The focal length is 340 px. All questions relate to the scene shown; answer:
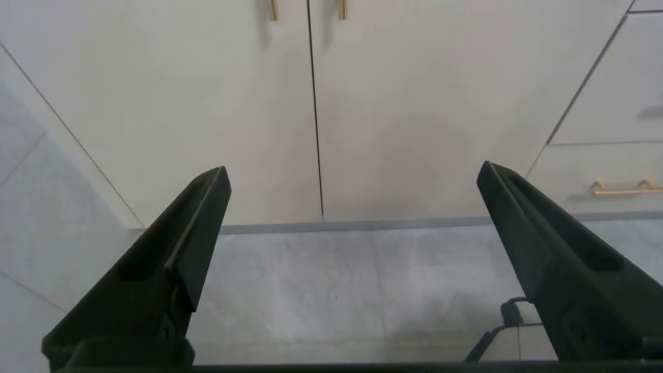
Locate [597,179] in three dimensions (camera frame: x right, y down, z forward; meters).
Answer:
(0.543, -0.019, 0.679)

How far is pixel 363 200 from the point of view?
0.685m

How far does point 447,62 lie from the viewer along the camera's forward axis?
462 millimetres

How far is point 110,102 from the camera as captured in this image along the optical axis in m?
0.476

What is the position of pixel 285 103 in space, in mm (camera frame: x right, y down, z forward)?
(-65, -126, 497)

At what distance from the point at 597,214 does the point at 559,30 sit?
0.615 meters

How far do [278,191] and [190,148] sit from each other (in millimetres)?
174

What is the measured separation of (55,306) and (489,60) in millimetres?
764

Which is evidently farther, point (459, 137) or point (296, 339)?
point (296, 339)

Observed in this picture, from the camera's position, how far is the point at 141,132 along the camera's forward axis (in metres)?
0.520

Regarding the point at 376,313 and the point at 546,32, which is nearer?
the point at 546,32

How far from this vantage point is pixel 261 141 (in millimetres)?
550

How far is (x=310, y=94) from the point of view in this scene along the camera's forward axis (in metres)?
0.488

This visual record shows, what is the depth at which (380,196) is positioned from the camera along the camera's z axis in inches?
26.65

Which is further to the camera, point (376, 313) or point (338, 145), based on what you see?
point (376, 313)

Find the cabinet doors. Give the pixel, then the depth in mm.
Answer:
(308, 106), 503 mm

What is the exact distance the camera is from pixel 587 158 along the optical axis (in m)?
0.626

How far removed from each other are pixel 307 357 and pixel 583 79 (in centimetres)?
66.6
